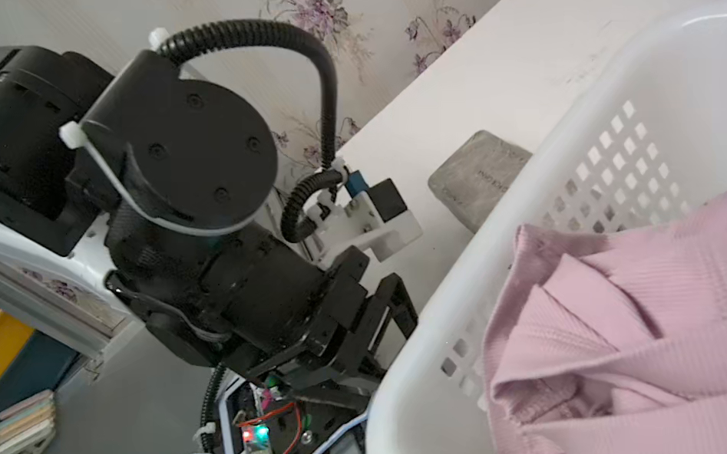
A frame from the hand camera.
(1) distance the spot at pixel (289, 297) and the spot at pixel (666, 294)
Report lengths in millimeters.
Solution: 189 millimeters
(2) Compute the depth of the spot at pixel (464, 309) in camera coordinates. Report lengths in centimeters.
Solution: 22.9 centimeters
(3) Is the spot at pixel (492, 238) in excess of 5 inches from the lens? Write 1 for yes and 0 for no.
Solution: 1
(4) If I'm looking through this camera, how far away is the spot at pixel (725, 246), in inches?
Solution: 6.5 inches
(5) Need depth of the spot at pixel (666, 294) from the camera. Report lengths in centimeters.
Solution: 16.9 centimeters
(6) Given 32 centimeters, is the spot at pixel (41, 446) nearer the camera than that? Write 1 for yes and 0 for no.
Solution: 0
